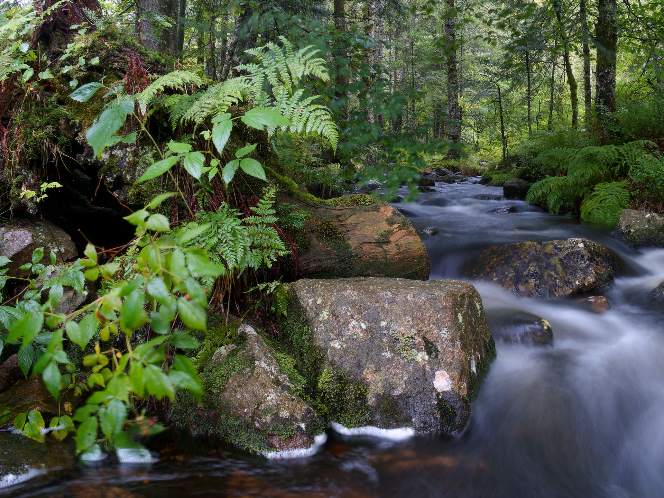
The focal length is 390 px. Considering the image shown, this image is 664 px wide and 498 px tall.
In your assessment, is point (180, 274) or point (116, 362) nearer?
point (180, 274)

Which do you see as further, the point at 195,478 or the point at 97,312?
the point at 195,478

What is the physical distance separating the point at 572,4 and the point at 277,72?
12589 mm

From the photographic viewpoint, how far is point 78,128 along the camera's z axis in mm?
3055

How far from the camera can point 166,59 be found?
329 centimetres

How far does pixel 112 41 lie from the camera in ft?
10.9

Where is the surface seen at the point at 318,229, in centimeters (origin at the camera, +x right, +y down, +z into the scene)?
(-13, -19, 371)

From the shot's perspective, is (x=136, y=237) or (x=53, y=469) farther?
(x=136, y=237)

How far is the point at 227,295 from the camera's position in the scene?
3.12m

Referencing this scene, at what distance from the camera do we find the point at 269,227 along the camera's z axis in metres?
2.78

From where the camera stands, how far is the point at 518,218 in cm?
814

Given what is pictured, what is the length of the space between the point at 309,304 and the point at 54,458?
1.69 m

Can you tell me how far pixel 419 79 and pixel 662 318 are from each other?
21.8 m

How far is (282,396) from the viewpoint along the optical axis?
94.4 inches

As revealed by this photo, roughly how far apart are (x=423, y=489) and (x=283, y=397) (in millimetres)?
946

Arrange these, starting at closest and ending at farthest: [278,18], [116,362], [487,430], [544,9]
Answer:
[116,362] < [487,430] < [278,18] < [544,9]

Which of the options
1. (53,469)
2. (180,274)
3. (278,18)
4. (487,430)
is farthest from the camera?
(278,18)

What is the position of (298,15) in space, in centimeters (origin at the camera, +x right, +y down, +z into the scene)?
(-29, -202, 339)

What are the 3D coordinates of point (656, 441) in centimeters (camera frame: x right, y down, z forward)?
(228, 135, 265)

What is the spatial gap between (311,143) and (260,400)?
8436 mm

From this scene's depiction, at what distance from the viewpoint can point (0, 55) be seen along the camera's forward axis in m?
3.07

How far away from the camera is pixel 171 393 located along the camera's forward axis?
122cm

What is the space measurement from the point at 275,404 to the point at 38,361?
4.29 feet
